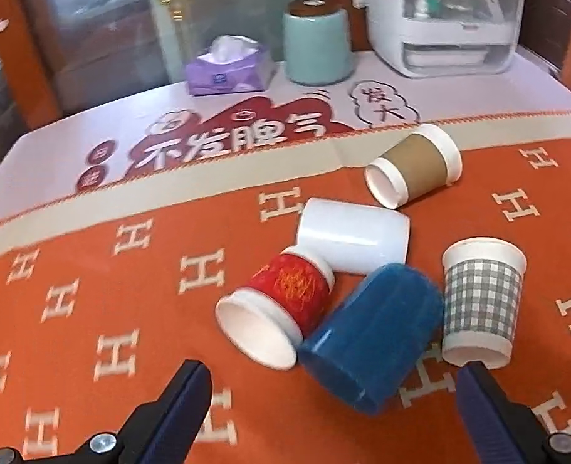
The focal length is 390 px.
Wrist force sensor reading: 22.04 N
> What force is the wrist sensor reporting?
The wrist sensor is reporting a force of 22.04 N.
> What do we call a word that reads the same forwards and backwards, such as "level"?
A word that reads the same in both directions is called a palindrome.
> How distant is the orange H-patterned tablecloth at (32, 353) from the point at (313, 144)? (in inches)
It's about 17.1 inches.
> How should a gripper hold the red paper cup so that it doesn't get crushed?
With a gentle, light grip
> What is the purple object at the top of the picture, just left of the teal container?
A tissue box
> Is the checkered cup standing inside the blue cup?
No, they're separate
